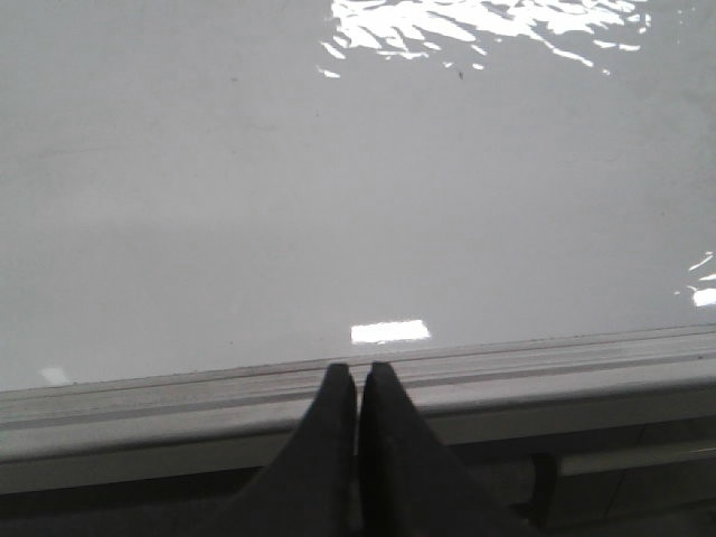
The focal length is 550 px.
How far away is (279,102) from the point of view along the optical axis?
23.2 centimetres

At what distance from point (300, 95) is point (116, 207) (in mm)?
86

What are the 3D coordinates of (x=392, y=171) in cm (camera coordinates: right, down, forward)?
(1.4, -3.1, 23.3)

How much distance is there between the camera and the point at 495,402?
0.18 metres

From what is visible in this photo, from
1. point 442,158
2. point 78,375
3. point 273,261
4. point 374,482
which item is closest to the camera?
point 374,482

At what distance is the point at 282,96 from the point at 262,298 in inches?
3.40

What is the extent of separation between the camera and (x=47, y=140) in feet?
0.71

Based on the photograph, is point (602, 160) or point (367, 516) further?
point (602, 160)

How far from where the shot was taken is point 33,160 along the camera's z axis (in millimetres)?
214

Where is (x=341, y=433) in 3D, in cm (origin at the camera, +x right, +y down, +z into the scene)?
(-0.3, 2.9, 8.4)

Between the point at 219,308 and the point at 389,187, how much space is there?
3.32 inches

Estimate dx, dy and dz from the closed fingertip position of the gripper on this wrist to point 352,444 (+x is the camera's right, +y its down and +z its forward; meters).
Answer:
(-0.001, -0.001, -0.026)

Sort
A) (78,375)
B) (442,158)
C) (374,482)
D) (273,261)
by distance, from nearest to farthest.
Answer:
(374,482) < (78,375) < (273,261) < (442,158)

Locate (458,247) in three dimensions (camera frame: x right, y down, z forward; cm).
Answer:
(4.1, 0.1, 22.6)

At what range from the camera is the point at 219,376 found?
7.41 inches

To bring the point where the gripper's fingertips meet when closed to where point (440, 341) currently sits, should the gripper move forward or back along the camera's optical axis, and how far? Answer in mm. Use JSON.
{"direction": "forward", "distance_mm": 87}

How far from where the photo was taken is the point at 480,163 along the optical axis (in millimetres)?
240

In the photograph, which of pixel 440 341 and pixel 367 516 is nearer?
pixel 367 516

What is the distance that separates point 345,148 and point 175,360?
0.11 m

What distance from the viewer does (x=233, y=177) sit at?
0.22 meters

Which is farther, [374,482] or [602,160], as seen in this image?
[602,160]

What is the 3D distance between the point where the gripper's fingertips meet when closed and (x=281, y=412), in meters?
0.07

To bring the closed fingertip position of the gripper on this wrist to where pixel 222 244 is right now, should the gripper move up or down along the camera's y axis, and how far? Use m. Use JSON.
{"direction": "up", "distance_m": 0.034}

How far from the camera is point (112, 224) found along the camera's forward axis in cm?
21.1

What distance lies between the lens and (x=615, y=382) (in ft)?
0.62

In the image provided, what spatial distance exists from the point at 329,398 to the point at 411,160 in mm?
157

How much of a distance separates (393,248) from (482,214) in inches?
1.66
